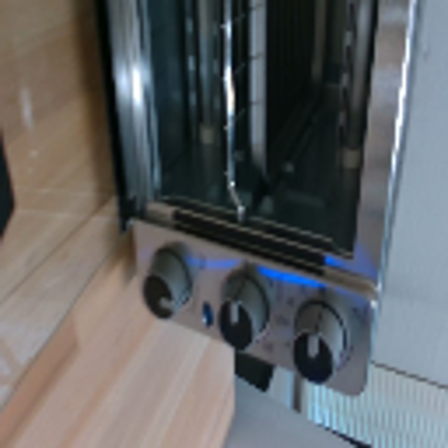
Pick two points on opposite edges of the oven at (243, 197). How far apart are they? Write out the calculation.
Real size: about 20.3 cm
Endpoints: (120, 197), (390, 197)
Size in pixels = 390 - 120 = 270 px
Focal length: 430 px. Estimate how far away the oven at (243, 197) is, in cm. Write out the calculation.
Depth = focal length * real size / size in pixels = 430 * 20.3 / 270 = 32.3 cm
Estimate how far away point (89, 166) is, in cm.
33.3
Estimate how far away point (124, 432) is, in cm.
41.8
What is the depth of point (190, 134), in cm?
41.6
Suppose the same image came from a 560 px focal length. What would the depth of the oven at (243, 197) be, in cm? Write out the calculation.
Depth = focal length * real size / size in pixels = 560 * 20.3 / 270 = 42.1 cm
